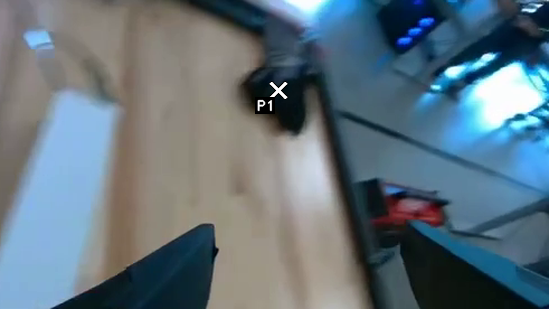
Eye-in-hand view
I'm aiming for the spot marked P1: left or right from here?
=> Left.
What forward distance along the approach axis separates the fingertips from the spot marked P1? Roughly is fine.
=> Roughly 16 inches.
